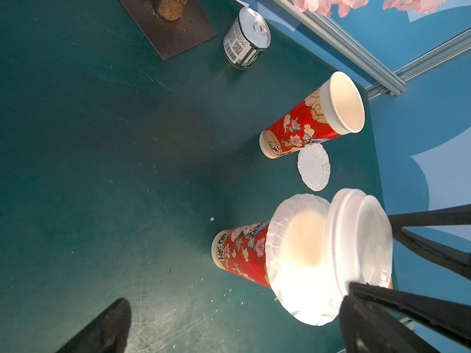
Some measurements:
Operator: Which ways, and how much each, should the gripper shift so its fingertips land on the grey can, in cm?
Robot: Right 2.4 centimeters; up 13.1 centimeters; forward 38.2 centimeters.
